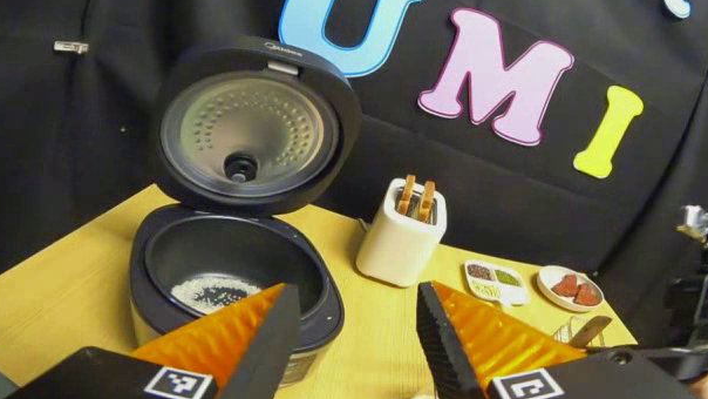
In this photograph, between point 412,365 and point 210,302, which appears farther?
point 412,365

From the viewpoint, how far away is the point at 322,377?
0.450 metres

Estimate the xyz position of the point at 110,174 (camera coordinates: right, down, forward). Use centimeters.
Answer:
(-69.5, -4.0, 92.8)

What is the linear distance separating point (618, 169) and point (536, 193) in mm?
294

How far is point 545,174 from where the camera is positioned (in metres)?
0.950

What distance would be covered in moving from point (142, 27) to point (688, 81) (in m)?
1.647

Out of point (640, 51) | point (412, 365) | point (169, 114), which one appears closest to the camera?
point (169, 114)

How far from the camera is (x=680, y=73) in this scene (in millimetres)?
787

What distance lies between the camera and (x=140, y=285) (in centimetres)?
31.6

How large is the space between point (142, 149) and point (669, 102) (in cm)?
156.8

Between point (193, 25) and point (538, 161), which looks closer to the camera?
point (193, 25)

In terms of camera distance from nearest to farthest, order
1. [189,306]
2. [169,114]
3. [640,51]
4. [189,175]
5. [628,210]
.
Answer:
[189,306] → [169,114] → [189,175] → [640,51] → [628,210]

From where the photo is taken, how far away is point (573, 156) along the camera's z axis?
0.925 metres

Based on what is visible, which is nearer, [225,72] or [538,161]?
[225,72]

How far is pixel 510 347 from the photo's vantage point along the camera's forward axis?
10.0 centimetres

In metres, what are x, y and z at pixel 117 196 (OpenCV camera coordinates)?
(-0.689, 0.031, 0.963)

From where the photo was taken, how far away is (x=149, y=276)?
326mm

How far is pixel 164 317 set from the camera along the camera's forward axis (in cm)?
29.4

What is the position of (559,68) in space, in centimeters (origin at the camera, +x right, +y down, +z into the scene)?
(53.4, -35.7, 81.9)

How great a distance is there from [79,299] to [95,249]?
12.5cm

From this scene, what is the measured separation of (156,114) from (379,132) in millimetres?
629

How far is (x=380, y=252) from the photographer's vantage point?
690 mm

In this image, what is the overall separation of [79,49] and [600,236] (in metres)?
1.648
